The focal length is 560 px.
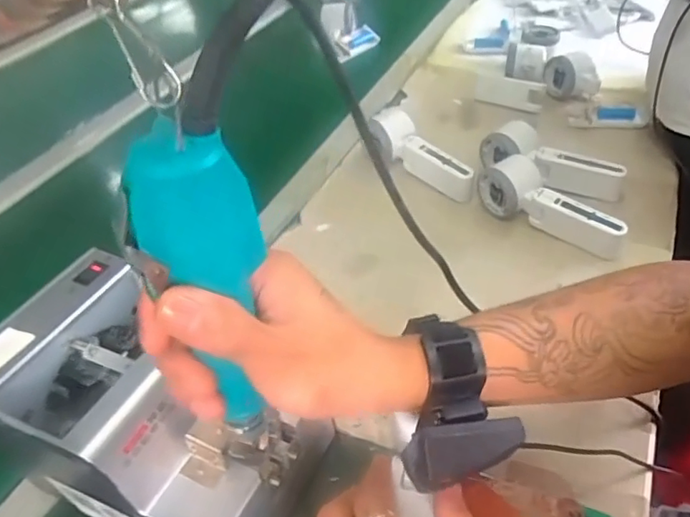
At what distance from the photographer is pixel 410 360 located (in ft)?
0.995

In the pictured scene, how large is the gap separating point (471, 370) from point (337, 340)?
0.082m

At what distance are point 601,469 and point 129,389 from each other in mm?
327

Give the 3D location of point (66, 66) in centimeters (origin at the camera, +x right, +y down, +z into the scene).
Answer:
(-60.1, -42.2, 132.7)

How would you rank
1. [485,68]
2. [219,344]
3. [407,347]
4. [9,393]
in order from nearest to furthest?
[219,344], [407,347], [9,393], [485,68]

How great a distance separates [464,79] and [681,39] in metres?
0.328

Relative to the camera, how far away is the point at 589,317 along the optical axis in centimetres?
32.5

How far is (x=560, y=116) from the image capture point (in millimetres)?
722

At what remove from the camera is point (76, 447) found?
306mm

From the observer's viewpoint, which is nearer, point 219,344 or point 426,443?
point 219,344

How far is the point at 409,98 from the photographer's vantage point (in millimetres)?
810

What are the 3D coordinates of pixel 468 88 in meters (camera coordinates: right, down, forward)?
(0.183, -0.251, 0.804)

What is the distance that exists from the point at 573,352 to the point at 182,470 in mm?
249

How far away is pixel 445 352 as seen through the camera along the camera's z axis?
30.6cm

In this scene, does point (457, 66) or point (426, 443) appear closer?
point (426, 443)

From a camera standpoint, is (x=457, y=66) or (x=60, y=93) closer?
(x=457, y=66)

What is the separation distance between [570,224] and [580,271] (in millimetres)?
49

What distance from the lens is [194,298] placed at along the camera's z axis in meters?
0.235

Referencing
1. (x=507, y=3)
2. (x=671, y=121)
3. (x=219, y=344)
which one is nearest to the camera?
(x=219, y=344)

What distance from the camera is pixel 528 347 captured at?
1.046 feet

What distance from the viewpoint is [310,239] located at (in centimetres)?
61.2

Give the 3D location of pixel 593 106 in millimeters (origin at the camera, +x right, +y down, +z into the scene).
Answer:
(340, -208, 724)

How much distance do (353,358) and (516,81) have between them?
1.924 ft
